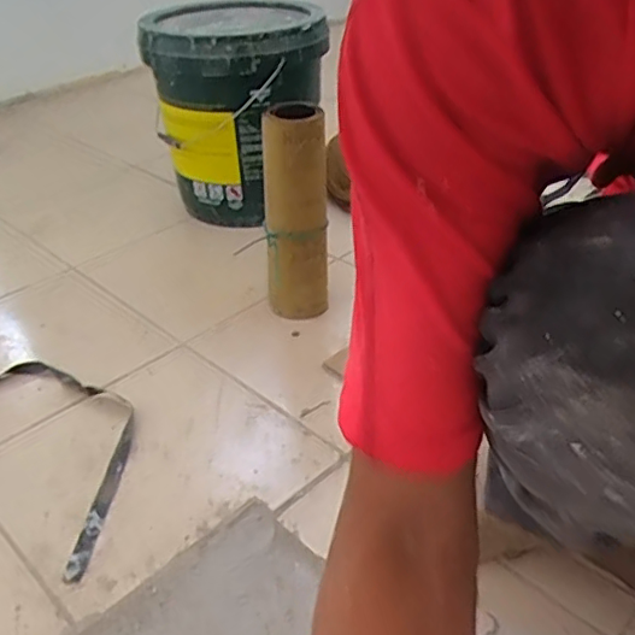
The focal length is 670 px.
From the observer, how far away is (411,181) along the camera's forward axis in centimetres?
26.2

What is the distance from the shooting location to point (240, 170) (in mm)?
1120

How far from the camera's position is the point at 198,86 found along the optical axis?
0.99m

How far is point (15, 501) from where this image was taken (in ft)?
2.33

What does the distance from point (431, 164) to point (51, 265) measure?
0.99 metres

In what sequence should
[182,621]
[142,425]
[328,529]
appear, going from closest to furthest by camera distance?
1. [182,621]
2. [328,529]
3. [142,425]

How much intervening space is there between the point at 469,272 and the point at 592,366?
71mm

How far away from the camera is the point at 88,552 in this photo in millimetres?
649

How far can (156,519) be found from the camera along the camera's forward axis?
66.7 centimetres

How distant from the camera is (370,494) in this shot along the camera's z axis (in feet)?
1.02

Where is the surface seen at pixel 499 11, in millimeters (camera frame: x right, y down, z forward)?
(59, -100, 216)

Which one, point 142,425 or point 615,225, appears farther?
point 142,425

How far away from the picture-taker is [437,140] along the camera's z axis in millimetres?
251

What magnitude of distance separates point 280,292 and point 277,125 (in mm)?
221

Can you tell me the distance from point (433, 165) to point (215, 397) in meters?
0.62

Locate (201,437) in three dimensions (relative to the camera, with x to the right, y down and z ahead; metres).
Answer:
(-0.130, 0.136, 0.767)

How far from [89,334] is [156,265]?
0.27 metres

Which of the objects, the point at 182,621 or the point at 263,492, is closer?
the point at 182,621

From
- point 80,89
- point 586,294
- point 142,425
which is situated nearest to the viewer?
point 586,294

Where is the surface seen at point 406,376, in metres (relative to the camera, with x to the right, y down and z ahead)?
(0.037, 0.024, 0.279)

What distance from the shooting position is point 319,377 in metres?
0.85

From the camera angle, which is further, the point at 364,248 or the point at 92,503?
the point at 92,503

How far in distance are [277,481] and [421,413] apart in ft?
1.49
